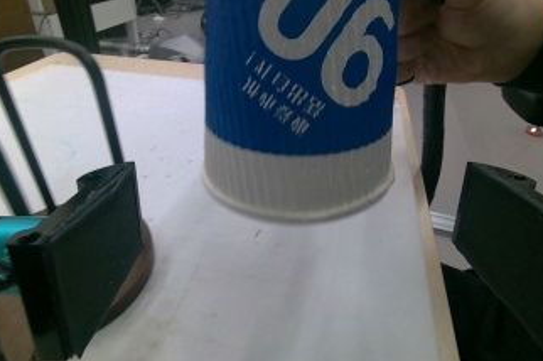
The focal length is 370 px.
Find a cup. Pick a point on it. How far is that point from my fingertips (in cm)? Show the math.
Where the fingertips would meet: pixel (296, 199), depth ≈ 11.4 cm
Cup: pixel (299, 91), depth ≈ 10.5 cm
Forward = object depth - fingertip depth = 10.5 - 11.4 = -0.9 cm
Right of the fingertips ≈ 0.0 cm
Down from the fingertips ≈ -3.1 cm
Total distance = √(forward² + right² + down²) = √((-0.9)² + 0.0² + (-3.1)²) = 3.2 cm
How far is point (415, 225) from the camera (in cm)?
27.2
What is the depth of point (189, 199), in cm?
28.8
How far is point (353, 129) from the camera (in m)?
0.112
